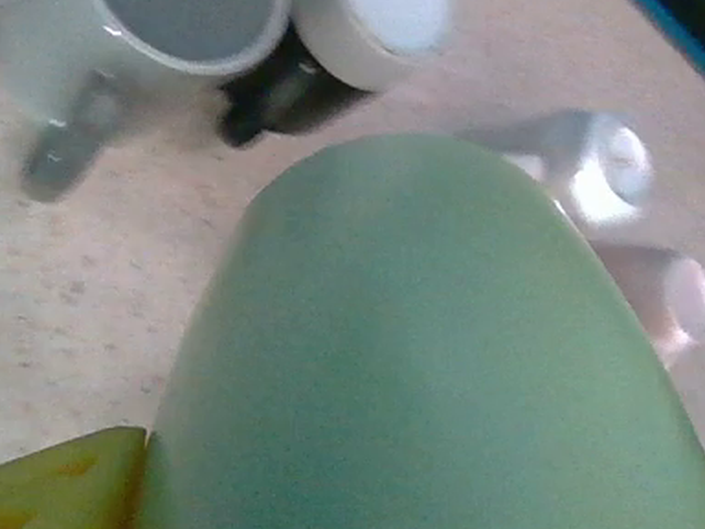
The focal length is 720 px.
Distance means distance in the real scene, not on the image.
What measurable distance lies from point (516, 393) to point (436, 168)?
0.158ft

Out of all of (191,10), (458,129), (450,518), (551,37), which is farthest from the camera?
(551,37)

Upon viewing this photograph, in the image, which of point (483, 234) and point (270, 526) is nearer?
point (270, 526)

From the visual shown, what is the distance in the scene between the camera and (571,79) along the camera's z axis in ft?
1.779

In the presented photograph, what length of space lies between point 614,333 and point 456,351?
23mm

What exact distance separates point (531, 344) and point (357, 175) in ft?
0.147

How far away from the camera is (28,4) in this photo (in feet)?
0.847

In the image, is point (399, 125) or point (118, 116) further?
point (399, 125)

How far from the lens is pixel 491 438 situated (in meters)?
0.070

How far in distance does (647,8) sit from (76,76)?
22.04 inches

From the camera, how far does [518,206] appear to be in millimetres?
106

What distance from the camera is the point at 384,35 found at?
0.302 metres

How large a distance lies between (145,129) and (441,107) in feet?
0.672

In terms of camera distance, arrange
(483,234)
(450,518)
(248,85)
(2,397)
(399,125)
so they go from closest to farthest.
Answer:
(450,518)
(483,234)
(2,397)
(248,85)
(399,125)

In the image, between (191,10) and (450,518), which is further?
(191,10)

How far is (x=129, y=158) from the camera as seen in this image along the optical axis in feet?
1.115

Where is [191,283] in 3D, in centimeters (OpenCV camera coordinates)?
(-7.6, 0.9, 35.3)

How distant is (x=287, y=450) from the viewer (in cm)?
7.2

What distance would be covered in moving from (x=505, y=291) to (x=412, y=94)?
1.228 feet

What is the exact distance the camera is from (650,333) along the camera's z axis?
42.3 cm

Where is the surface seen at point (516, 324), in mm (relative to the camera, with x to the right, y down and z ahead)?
(19, 7, 83)

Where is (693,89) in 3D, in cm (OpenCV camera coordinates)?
(33.2, -17.0, 65.7)

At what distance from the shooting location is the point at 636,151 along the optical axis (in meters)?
0.391
